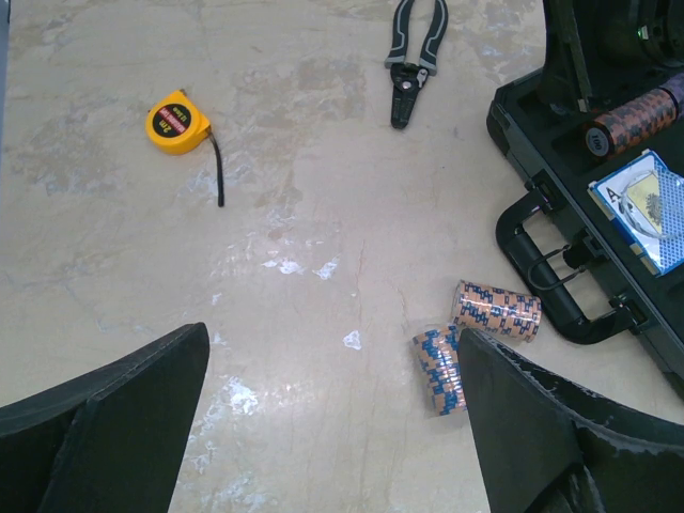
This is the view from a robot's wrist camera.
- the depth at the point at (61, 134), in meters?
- About 0.500m.
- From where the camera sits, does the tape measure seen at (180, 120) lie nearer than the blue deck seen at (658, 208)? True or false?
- false
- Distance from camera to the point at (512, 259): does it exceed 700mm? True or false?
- false
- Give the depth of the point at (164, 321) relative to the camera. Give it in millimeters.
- Its depth is about 433mm.
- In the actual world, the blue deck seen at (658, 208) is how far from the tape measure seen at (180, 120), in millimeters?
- That's roughly 446mm.
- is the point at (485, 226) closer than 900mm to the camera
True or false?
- true
